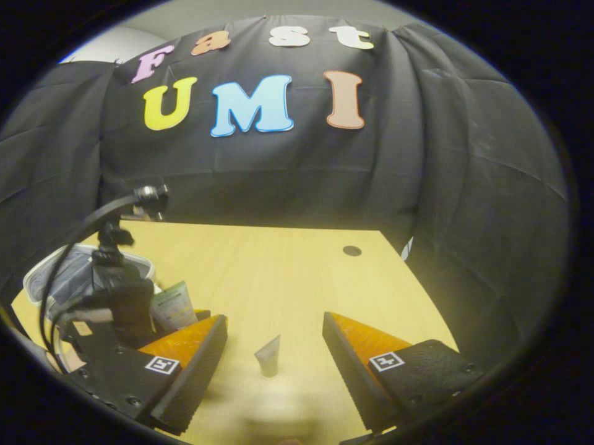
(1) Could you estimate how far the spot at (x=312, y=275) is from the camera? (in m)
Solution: About 0.440m
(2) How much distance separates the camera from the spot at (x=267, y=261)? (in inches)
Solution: About 19.0in
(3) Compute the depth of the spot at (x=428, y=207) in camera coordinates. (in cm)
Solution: About 66.9cm
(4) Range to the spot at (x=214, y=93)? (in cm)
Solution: About 63.5cm
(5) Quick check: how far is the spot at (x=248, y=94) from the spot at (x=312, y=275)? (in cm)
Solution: About 80.1cm
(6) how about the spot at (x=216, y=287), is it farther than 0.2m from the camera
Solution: Yep
